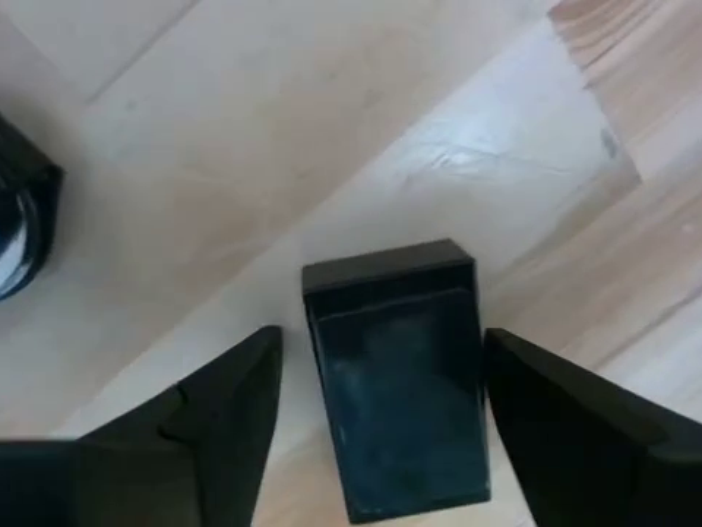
How far off is the spot at <120, 152> from whoever took this picture?
A: 3 cm B: 1 cm C: 5 cm D: 9 cm
-> D
What is the distance between the camera and the spot at <620, 275>?
A: 18 cm B: 11 cm
-> B
The spot at <271, 387> is how far from the camera?
A: 5 cm B: 9 cm
-> B
